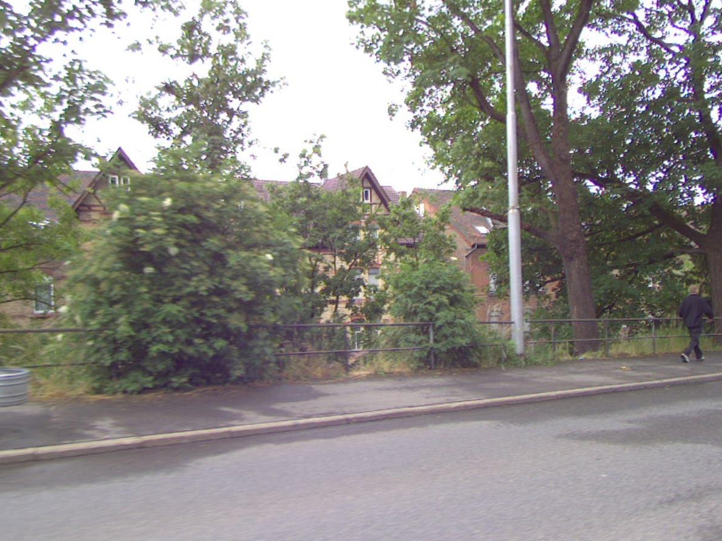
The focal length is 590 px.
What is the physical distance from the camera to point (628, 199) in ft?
79.3

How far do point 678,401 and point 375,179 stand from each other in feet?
105

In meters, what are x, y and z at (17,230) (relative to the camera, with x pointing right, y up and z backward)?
(-9.94, 1.13, -16.34)

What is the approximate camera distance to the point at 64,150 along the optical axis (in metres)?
10.2

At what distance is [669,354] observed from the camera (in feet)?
48.0

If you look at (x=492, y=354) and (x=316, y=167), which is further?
(x=316, y=167)

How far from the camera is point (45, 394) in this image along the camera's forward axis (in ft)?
24.3

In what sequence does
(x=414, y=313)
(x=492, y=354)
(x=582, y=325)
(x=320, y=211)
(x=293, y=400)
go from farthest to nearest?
(x=320, y=211)
(x=582, y=325)
(x=492, y=354)
(x=414, y=313)
(x=293, y=400)

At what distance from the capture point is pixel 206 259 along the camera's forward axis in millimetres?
9066

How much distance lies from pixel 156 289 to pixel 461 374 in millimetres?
5358

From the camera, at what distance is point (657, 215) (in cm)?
2295

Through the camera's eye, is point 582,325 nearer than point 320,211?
Yes

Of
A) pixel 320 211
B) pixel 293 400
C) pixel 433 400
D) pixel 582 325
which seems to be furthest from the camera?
pixel 320 211

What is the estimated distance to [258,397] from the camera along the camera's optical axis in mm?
7986

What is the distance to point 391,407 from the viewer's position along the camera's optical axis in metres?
7.92

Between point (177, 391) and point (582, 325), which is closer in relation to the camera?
point (177, 391)

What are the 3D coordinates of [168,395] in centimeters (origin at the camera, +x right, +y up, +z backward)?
(-276, -172, -825)

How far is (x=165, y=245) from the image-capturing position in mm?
8311

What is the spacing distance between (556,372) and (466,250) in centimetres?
3452

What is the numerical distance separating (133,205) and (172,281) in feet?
3.89

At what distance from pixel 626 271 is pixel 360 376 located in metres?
16.0

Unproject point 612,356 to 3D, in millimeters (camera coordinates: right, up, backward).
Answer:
(5491, -1835, -13669)

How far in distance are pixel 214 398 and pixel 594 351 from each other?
32.0 feet
